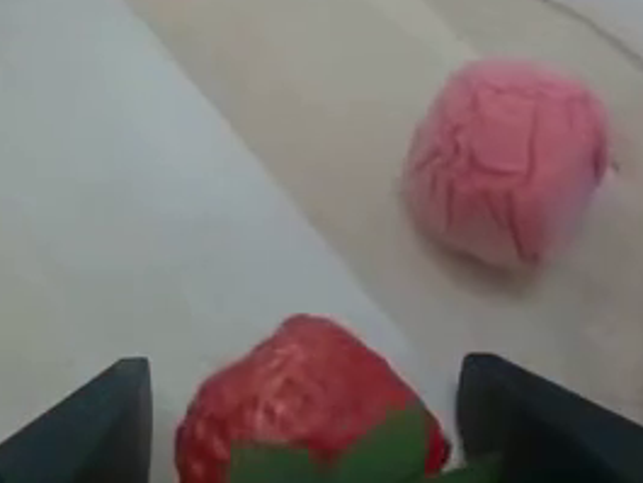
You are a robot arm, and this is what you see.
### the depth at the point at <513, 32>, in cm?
The point at <513, 32> sits about 14.4 cm away.

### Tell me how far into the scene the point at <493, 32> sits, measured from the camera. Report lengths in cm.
Depth: 14.4 cm.

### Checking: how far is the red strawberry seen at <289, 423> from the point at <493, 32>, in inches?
roughly 3.4 in

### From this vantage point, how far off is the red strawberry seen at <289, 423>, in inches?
3.5 in or so.

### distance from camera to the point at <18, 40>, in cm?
It's about 14.9 cm away.

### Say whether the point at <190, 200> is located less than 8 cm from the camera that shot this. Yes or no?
no

